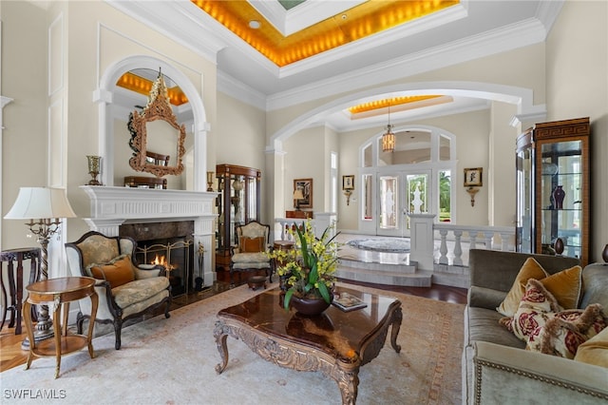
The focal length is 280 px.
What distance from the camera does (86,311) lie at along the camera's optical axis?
2648 mm

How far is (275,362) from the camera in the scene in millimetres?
1787

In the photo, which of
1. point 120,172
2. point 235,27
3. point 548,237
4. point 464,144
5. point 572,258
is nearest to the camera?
point 572,258

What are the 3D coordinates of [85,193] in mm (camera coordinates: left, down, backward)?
(2397, -99, -3061)

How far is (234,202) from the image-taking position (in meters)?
5.31

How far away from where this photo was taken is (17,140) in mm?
3125

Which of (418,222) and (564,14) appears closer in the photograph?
(564,14)

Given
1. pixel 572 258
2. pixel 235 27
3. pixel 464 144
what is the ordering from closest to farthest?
pixel 572 258 → pixel 235 27 → pixel 464 144

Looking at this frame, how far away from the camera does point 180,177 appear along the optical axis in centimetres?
428

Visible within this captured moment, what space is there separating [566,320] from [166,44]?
4.96 metres

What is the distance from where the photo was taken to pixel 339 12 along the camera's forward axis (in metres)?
4.02

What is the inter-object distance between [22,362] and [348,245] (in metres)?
5.70

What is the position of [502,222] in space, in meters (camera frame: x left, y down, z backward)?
(-4.17, 0.43, -5.86)

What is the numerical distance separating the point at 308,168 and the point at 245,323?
7280 millimetres

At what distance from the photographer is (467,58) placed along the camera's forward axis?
4.31 m

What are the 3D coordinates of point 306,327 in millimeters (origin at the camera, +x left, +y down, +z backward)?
(-16, 843, -1878)

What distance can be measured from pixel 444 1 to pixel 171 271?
5.30 m

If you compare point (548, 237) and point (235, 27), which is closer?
point (548, 237)

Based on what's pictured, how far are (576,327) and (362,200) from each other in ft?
25.5

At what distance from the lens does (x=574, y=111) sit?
9.55 feet

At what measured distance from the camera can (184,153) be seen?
431 centimetres

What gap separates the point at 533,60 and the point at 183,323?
563 cm

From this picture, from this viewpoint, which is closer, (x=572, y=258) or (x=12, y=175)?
(x=572, y=258)
